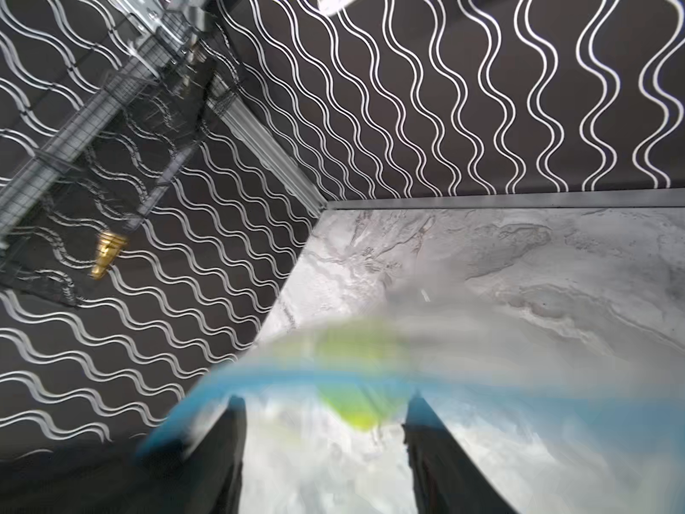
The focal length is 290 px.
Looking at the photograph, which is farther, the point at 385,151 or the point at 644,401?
the point at 385,151

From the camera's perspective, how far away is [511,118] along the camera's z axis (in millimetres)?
339

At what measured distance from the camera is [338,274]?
507mm

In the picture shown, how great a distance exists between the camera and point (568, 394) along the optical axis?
26.5cm

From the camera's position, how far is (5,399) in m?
0.357

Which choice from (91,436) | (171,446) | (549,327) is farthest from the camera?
(91,436)

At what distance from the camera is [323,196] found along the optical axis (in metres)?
0.681

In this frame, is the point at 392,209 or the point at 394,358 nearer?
the point at 394,358

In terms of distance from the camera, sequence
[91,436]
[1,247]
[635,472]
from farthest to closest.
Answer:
[91,436], [1,247], [635,472]

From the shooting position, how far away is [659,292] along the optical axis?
0.265 meters

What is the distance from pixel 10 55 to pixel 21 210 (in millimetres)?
185

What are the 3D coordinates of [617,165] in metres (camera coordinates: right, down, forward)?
(0.298, -0.093, 0.328)

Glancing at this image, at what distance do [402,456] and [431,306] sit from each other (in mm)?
161

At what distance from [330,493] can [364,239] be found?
33.9 centimetres

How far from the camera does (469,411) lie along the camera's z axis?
298 millimetres

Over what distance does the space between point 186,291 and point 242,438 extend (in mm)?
498

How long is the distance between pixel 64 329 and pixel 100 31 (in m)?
0.408

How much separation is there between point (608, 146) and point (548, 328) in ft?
0.629

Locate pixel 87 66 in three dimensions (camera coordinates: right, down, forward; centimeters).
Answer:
(-36.3, -25.5, 38.0)

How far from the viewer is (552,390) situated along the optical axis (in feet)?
0.891

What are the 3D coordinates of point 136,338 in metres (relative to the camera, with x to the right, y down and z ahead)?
(-0.342, 0.126, 0.460)

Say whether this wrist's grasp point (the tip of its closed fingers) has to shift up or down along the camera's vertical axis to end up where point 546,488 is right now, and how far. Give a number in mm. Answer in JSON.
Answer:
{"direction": "down", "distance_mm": 124}

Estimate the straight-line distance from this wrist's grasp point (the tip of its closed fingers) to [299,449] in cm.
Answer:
34.4

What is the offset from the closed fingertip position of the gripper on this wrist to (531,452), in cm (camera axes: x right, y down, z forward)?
(16.7, 10.7, 16.4)

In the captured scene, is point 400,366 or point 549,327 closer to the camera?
point 549,327

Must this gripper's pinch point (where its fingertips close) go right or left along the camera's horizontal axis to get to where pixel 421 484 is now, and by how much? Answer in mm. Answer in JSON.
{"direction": "right", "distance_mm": 29}

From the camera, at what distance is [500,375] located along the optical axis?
29.9 centimetres
